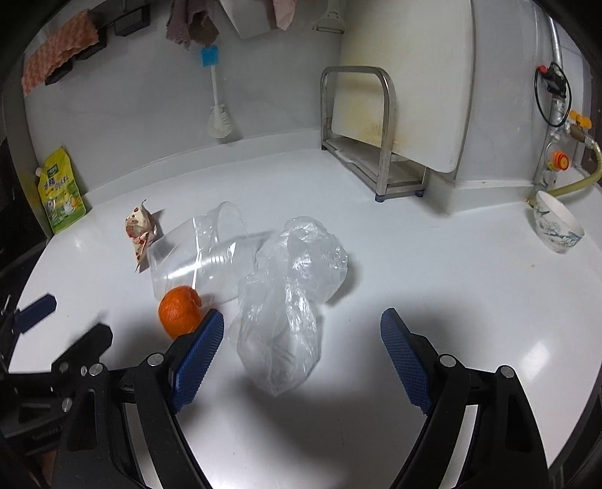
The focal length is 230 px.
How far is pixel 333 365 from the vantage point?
0.143m

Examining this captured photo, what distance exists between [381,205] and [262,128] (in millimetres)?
270

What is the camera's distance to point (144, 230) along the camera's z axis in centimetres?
24.4

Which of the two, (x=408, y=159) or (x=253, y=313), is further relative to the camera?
(x=408, y=159)

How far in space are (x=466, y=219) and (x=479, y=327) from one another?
0.564ft

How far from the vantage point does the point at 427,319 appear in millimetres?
162

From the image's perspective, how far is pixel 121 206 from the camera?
33.1cm

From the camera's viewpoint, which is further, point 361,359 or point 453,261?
point 453,261

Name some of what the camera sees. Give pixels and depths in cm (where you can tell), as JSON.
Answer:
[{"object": "clear plastic cup", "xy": [199, 256]}, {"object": "clear plastic bag", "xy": [289, 293]}, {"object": "orange peel", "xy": [178, 310], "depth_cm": 14.0}]

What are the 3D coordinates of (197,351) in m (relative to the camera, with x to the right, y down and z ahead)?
(-0.042, 0.038, 0.080)

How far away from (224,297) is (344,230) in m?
0.138

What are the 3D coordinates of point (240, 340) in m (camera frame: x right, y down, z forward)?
(-0.044, 0.060, 0.154)

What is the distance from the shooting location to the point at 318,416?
0.390 feet

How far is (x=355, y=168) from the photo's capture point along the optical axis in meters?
0.322

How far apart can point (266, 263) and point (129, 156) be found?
412 mm

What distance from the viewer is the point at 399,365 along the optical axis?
3.34 inches

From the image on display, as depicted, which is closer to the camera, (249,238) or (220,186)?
(249,238)

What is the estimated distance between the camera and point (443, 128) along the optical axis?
16.0cm
